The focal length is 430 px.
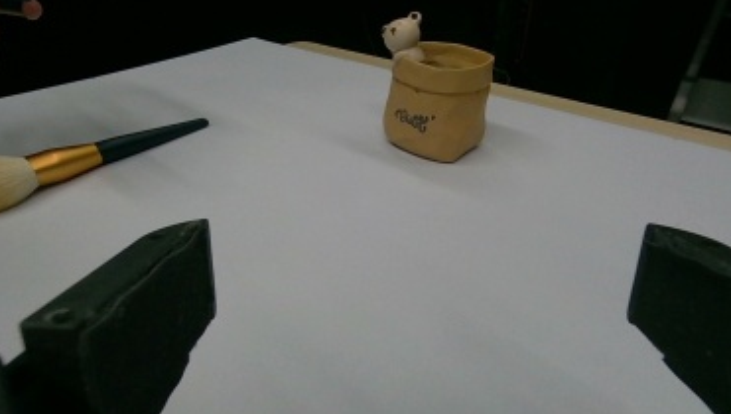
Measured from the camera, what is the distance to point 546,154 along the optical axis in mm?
350

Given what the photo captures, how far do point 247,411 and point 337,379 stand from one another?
0.039m

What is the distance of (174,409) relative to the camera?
18.1 centimetres

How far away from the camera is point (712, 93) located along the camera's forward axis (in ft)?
4.555

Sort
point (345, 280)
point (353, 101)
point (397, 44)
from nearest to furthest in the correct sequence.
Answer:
1. point (345, 280)
2. point (397, 44)
3. point (353, 101)

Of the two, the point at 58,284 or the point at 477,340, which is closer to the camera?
the point at 477,340

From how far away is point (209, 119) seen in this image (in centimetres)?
43.1

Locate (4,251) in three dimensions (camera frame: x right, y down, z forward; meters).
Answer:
(-0.222, 0.027, 0.270)

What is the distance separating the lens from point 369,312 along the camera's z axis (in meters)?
0.220

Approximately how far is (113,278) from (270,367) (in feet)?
0.469

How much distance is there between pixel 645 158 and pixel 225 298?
33.3cm

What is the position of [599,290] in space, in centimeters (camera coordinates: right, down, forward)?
(12.5, 4.5, 22.4)

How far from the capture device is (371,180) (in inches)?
12.81

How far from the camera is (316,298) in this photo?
0.750ft

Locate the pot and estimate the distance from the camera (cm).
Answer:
(438, 99), 31.6 cm

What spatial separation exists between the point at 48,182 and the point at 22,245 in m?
0.070

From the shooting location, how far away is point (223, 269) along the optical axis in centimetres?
25.1

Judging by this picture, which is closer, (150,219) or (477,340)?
(477,340)
